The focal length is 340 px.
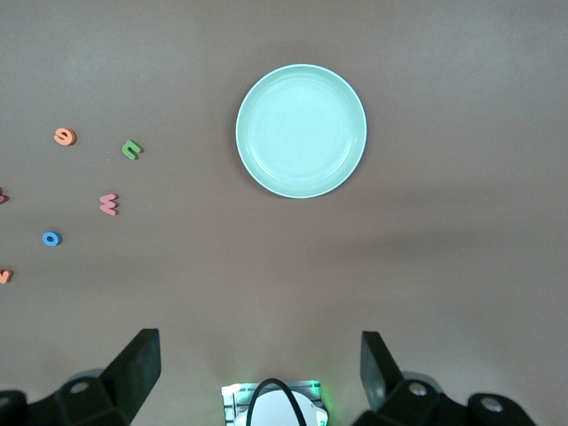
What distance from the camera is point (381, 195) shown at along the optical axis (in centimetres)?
57.7

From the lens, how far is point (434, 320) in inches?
25.68

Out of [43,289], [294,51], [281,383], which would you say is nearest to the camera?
[294,51]

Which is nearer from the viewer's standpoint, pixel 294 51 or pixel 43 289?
pixel 294 51

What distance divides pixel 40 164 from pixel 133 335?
33.7cm

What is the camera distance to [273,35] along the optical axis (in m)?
0.500

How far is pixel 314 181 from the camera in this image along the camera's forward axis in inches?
21.83

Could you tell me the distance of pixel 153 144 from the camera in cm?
53.7

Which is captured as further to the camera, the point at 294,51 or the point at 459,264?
the point at 459,264

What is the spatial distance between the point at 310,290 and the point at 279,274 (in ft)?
0.213

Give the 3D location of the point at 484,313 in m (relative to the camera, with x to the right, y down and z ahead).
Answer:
(0.379, 0.191, 0.653)

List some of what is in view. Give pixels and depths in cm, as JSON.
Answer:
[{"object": "green plate", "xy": [301, 130], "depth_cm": 53.6}]

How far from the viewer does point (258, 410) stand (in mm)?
649

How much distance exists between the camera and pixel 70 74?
0.503 m

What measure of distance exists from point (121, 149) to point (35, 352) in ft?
1.408

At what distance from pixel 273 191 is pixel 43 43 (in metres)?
0.394

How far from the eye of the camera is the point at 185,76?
0.511 meters

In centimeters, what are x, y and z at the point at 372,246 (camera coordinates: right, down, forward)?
(15.1, 5.6, 60.2)
